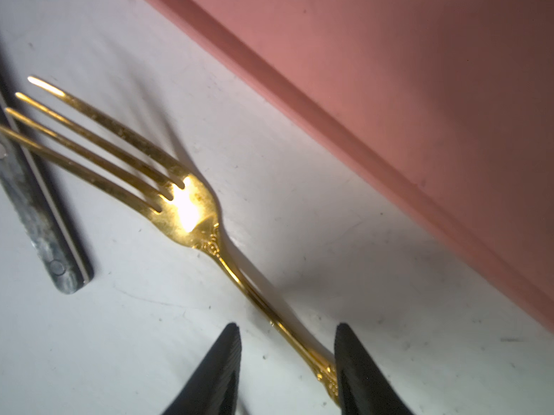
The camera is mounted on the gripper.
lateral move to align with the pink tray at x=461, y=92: right: 6 cm
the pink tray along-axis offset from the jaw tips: 3 cm
